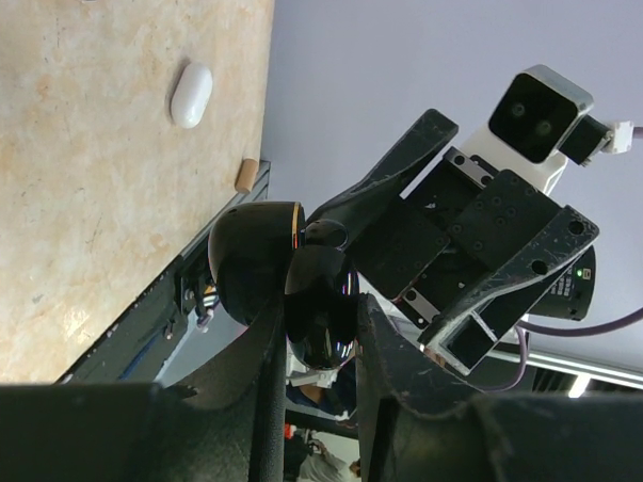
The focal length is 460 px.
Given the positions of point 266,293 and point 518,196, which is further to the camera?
point 518,196

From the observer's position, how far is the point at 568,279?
294 mm

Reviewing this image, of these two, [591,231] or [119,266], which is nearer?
[591,231]

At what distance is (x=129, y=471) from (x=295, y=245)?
0.347 ft

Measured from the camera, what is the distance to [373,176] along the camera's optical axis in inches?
9.17

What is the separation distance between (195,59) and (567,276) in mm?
393

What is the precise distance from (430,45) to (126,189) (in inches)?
21.90

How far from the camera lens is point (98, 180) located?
34.2cm

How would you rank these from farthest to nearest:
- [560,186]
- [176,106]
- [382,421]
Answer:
1. [560,186]
2. [176,106]
3. [382,421]

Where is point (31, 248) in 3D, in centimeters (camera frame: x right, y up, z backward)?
(-18.0, -0.5, -28.4)

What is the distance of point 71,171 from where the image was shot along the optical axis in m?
0.31

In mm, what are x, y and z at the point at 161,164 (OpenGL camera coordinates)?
(-152, 72, -438)

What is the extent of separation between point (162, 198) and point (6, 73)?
0.22 m

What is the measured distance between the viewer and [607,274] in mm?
851

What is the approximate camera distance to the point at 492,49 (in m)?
0.72

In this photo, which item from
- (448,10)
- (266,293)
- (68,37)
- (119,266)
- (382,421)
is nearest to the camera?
(382,421)

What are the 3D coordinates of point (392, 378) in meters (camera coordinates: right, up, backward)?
(0.013, -0.024, -0.081)

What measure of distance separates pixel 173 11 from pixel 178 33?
0.068 feet

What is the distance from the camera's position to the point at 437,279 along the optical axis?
0.876ft

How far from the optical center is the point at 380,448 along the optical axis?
0.287 feet

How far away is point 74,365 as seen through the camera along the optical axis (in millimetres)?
363

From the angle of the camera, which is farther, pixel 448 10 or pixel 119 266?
pixel 448 10

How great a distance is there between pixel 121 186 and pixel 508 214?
293mm
